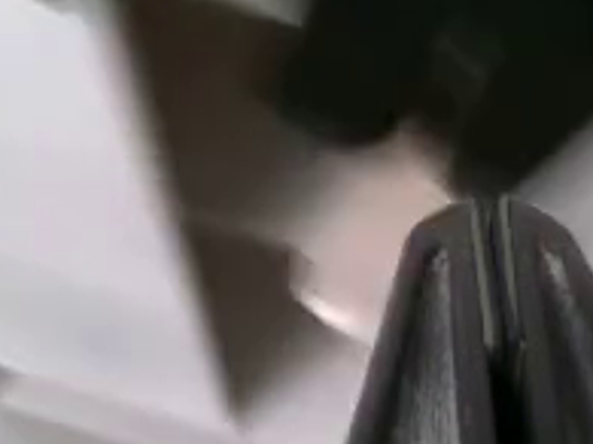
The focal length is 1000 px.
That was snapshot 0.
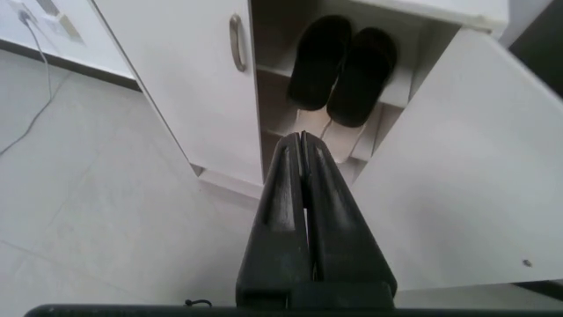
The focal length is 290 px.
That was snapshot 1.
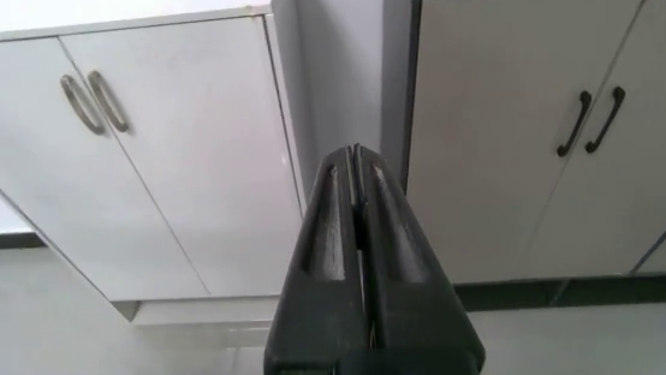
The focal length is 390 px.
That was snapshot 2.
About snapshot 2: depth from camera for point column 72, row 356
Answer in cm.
102.2 cm

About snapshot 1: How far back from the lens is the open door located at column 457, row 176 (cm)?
42.1 cm

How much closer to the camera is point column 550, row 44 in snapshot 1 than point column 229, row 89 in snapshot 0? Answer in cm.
22.7 cm

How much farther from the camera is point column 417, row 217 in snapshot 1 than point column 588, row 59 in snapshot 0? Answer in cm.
10.4 cm

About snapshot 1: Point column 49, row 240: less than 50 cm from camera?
no

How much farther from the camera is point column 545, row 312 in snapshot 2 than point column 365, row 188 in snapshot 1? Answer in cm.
37.4 cm

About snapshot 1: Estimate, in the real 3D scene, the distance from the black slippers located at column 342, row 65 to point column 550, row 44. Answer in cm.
35.9 cm

